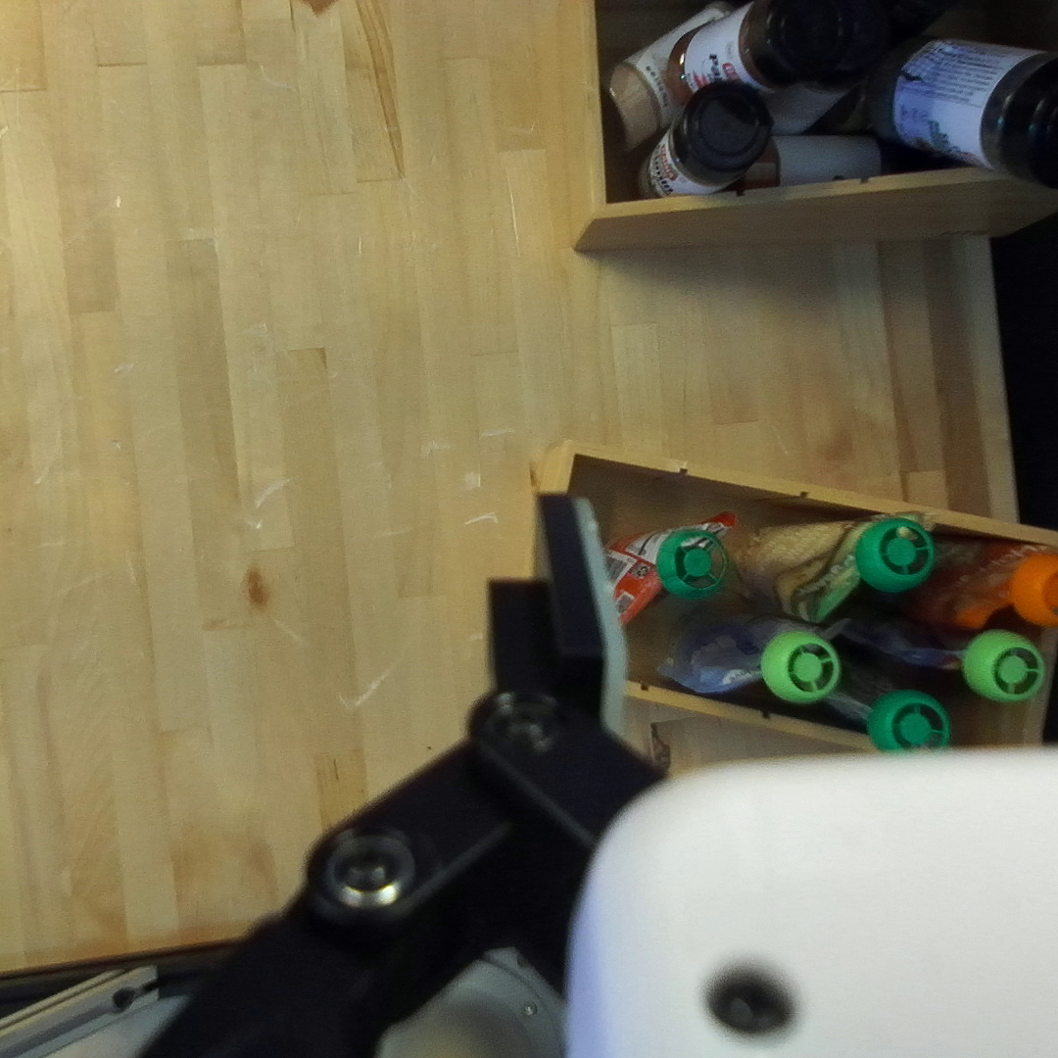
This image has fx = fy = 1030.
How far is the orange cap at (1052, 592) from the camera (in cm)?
45.2
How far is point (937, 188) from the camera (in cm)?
52.7
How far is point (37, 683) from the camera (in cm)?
57.8
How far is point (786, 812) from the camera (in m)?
0.087
